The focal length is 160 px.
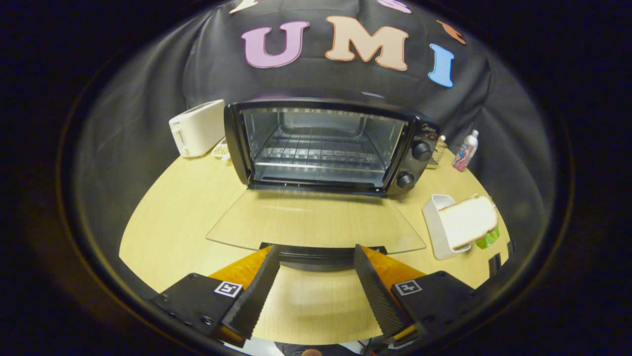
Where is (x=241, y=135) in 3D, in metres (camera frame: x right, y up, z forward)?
(-0.116, 0.082, 0.209)

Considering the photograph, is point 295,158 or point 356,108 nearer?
point 356,108

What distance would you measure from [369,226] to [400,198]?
0.378ft

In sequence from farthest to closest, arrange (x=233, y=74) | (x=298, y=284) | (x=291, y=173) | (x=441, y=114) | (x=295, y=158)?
(x=441, y=114) > (x=233, y=74) > (x=295, y=158) > (x=291, y=173) > (x=298, y=284)

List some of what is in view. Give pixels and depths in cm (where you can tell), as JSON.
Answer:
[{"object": "bench", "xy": [182, 207], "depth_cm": 24.5}, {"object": "small bottle", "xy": [466, 151]}, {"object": "white dish", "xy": [440, 232], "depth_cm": 21.0}, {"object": "toaster oven", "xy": [328, 146], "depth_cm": 37.9}, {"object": "white pop-up toaster", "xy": [197, 128], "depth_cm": 32.1}]

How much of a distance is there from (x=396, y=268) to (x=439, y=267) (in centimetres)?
21.4

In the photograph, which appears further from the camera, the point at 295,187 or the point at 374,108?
the point at 295,187

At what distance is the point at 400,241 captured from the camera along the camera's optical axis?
0.238 m

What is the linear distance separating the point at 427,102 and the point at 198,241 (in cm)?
98.3

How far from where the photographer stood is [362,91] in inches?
22.09

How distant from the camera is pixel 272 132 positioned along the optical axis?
354mm

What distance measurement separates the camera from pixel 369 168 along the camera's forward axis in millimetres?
313

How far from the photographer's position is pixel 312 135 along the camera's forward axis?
16.22 inches

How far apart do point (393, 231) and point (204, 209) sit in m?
0.355

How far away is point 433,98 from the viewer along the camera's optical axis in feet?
1.727

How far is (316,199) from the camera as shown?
0.298 m

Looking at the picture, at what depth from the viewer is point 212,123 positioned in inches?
14.79

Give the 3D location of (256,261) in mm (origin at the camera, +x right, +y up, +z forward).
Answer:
(-49, -68, 105)
